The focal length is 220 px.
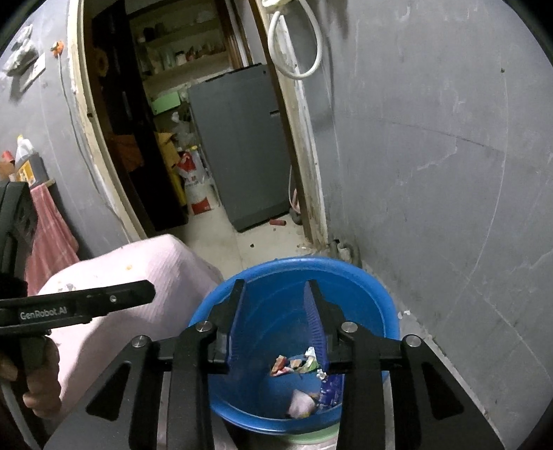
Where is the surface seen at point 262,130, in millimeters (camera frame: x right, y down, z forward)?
(-71, -478, 1021)

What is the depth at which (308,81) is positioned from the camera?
622mm

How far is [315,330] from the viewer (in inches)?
3.46

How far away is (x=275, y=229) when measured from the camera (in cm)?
120.2

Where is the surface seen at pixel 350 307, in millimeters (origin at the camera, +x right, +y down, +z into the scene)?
(119, 131, 317)

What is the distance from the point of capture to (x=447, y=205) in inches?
14.42

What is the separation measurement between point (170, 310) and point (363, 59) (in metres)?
0.679

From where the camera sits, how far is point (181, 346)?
2.55 inches

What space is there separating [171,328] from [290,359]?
0.312m

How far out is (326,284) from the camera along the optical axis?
339 millimetres

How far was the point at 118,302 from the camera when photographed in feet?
0.373

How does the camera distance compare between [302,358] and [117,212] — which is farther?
[117,212]

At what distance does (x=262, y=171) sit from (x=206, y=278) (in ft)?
2.823

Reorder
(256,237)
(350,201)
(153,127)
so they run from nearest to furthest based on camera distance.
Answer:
(350,201), (256,237), (153,127)

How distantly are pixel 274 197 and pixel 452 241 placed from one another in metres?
0.954

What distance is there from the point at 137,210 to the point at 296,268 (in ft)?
2.328

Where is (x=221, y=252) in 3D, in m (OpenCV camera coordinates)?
(-0.300, 0.147, 1.147)

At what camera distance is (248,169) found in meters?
1.087

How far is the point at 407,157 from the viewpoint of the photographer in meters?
0.444

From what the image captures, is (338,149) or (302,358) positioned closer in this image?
(302,358)

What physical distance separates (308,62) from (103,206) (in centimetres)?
87.5

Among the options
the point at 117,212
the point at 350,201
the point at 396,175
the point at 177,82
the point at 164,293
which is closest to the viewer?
the point at 164,293

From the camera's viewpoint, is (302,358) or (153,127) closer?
(302,358)
